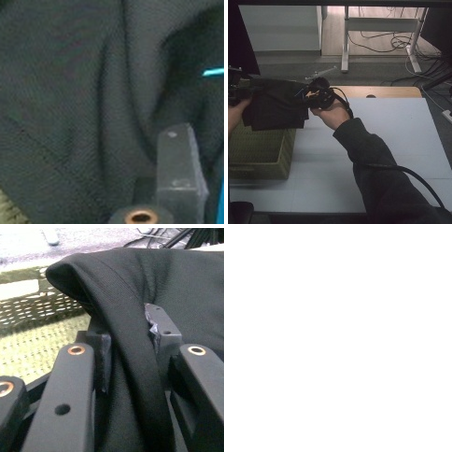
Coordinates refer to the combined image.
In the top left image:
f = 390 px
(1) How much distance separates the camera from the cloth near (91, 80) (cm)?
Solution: Depth: 15.9 cm.
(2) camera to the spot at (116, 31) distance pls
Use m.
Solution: I'd say 0.163 m.
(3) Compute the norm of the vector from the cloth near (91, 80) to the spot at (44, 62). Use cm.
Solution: It comes to 2.4 cm.
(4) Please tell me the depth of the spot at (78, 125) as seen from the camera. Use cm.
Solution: The spot at (78, 125) sits about 15.0 cm away.
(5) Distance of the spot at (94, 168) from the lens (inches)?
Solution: It's roughly 5.5 in from the lens.
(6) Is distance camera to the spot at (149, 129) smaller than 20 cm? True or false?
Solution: True
